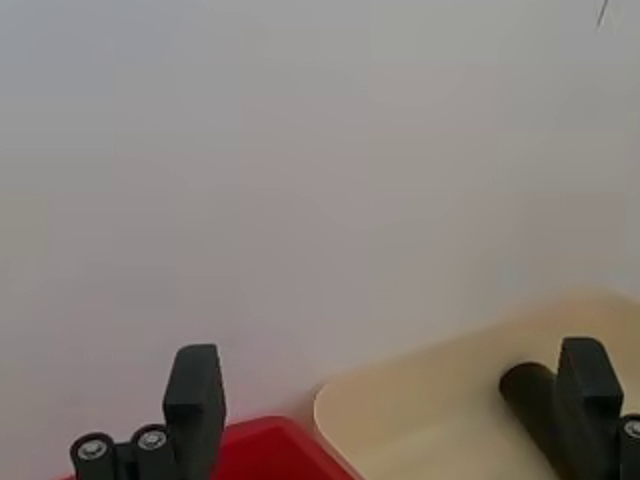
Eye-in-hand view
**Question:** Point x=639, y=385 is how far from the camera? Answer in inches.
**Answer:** 25.9 inches.

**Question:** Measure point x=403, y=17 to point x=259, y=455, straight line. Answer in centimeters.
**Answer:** 26.2 centimeters.

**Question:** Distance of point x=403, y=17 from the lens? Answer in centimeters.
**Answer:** 43.8 centimeters.

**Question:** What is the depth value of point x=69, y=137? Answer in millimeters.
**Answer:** 352 millimeters.

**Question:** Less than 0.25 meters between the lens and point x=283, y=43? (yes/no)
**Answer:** No.

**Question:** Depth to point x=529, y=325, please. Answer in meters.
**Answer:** 0.614 meters.

